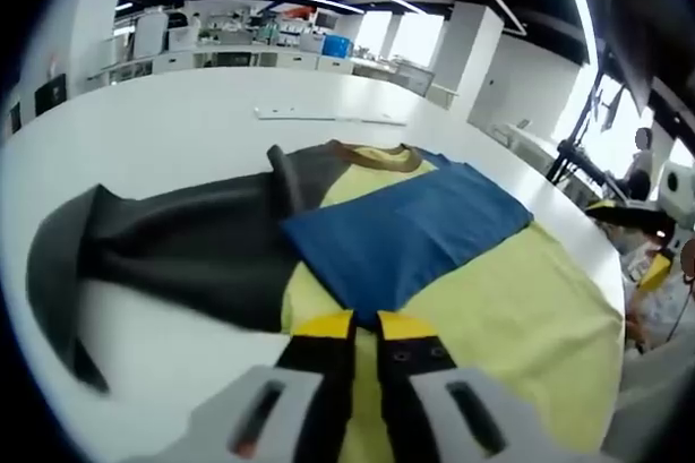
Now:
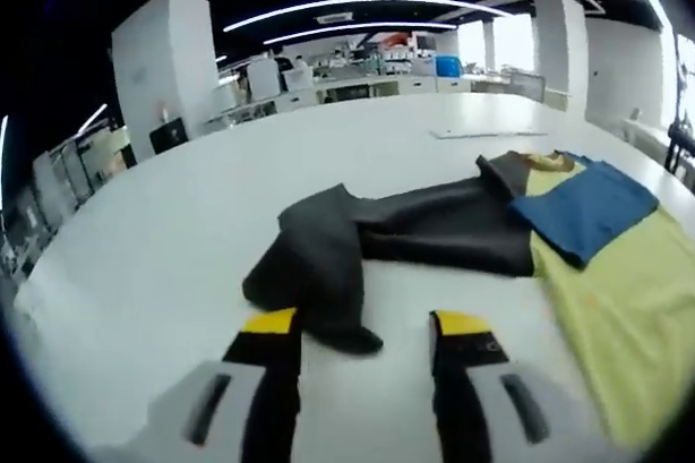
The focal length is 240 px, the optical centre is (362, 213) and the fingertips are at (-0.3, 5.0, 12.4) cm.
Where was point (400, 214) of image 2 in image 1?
[140, 226]
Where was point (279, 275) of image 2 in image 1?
out of view
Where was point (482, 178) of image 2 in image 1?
[272, 175]
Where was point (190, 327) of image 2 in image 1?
out of view
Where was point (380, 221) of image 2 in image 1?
[117, 235]
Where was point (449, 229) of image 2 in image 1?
[195, 251]
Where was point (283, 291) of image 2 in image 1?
out of view
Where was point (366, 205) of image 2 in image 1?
[123, 208]
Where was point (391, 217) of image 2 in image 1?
[129, 231]
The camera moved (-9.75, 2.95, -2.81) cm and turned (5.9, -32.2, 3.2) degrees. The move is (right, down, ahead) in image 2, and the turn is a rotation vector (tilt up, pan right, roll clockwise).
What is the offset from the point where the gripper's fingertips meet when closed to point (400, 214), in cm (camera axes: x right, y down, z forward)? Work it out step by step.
In image 1: (140, 226)
Lens distortion: too large to triangulate
Depth by eye: about 19.1 cm
Right of the camera = (x - centre x) * depth / focal length = (400 - 362) * 19.1 / 240 = 3.0 cm
Down from the camera = (y - centre y) * depth / focal length = (214 - 213) * 19.1 / 240 = 0.1 cm
From the fingertips = (right, down, depth) - fingertips = (3.0, 0.1, 19.1) - (-0.3, 5.0, 12.4) = (3.3, -4.9, 6.7) cm
Between the fingers? no
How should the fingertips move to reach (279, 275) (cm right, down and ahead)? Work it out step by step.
In image 1: out of view, so can't triangulate
Depth by eye: about 13.7 cm
Right of the camera: about -5.1 cm
Down from the camera: about 3.8 cm
From the fingertips = (right, down, depth) - fingertips = (-5.1, 3.8, 13.7) - (-0.3, 5.0, 12.4) = (-4.8, -1.2, 1.3) cm
Between the fingers? maybe
